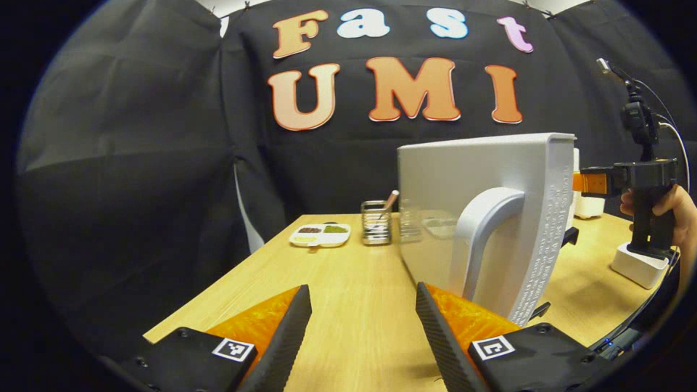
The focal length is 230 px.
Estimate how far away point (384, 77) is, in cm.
82.9
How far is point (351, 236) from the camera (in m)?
0.662
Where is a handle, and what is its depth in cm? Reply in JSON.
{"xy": [495, 203], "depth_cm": 12.5}
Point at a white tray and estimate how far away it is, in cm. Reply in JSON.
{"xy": [302, 239], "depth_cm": 59.9}
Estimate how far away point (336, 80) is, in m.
0.854
